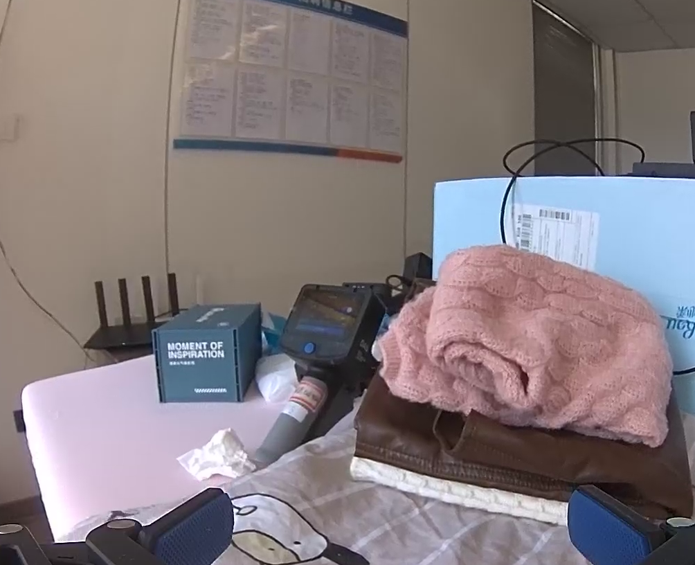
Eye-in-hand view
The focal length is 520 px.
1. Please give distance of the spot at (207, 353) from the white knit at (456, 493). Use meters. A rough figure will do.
0.4
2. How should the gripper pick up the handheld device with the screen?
Grip it firmly around its grey handle and avoid pressing on the screen.
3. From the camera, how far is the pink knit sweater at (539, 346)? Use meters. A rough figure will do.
0.3
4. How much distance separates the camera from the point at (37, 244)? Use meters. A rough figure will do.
1.5
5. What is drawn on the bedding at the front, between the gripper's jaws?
A cartoon character outlined in black
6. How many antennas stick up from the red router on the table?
The router is black rather than red, and four antennas are visible on it.
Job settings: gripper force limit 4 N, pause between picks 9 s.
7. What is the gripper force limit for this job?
The gripper force limit is 4 N.
